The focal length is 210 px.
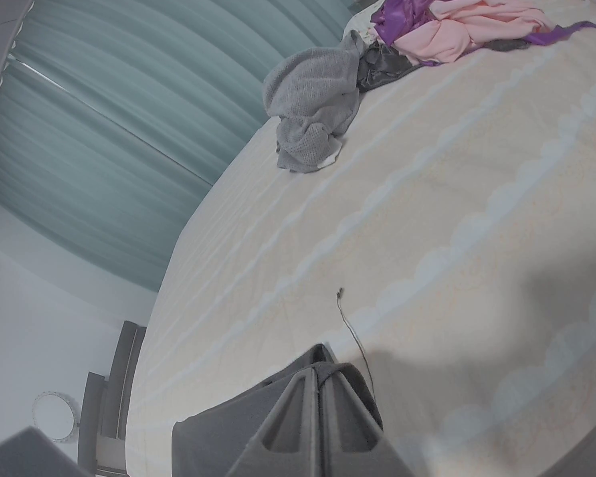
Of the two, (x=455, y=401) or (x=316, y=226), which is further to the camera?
(x=316, y=226)

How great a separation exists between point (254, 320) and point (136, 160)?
1754mm

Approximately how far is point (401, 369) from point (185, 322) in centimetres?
41.4

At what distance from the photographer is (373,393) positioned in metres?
0.09

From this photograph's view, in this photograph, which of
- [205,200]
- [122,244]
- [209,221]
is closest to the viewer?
[209,221]

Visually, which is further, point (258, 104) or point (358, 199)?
point (258, 104)

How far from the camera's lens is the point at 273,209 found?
11.91 inches

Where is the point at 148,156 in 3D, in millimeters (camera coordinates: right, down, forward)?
(-1103, -623, 1320)

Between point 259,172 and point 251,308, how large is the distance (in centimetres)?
36.0

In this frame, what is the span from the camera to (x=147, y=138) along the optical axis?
1239 mm

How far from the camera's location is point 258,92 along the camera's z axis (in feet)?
3.94

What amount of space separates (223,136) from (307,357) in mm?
1542

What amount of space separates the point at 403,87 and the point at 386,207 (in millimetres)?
211

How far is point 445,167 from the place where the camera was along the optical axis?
12.6 cm

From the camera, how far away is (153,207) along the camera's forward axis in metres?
1.58

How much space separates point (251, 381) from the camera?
0.517ft

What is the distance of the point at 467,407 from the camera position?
0.177 ft

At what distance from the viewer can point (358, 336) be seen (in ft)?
0.37

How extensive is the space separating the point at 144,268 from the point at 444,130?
2592mm

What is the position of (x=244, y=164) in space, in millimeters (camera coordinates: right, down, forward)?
(-194, -271, 738)

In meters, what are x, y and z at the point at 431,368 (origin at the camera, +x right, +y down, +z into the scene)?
(0.064, 0.061, 0.076)

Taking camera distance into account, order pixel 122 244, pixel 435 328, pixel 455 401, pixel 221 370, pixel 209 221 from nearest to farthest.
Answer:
pixel 455 401 < pixel 435 328 < pixel 221 370 < pixel 209 221 < pixel 122 244
